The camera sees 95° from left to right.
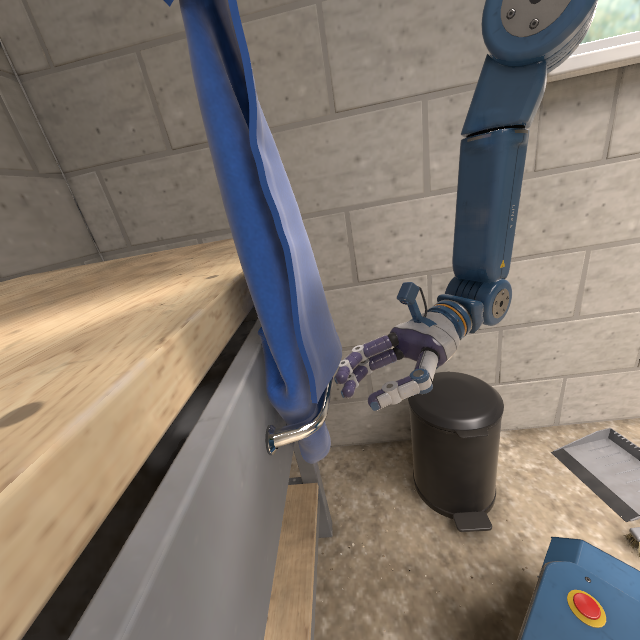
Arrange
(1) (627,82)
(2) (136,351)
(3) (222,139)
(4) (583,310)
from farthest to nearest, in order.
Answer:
1. (4) (583,310)
2. (1) (627,82)
3. (3) (222,139)
4. (2) (136,351)

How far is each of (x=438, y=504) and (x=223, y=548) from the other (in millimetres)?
971

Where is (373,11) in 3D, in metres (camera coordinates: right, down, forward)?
(0.121, -0.699, 0.666)

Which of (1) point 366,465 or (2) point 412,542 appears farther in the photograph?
(1) point 366,465

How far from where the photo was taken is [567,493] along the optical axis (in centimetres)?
89.2

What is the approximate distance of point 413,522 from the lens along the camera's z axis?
894 mm

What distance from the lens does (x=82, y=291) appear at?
1.112 feet

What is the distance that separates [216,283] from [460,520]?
0.969 metres

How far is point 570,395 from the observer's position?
3.470ft

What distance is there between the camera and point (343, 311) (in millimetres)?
963

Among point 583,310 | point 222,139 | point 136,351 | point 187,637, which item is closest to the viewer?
point 187,637

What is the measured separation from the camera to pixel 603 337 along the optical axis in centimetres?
96.0

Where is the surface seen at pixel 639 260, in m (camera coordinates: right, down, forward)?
(0.934, -0.174, 0.859)

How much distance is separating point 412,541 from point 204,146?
124.9 centimetres

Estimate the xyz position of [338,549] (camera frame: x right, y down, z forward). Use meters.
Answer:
(0.054, 0.673, 0.862)

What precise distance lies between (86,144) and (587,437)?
1.805 m

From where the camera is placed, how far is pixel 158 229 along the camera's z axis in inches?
34.76

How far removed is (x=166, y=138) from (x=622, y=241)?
1.304 meters

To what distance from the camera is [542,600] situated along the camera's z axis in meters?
0.499

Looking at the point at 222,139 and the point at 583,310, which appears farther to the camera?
the point at 583,310

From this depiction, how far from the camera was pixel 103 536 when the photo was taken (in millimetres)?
224

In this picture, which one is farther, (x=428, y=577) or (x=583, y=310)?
(x=583, y=310)

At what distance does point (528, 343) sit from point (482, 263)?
77.5 centimetres
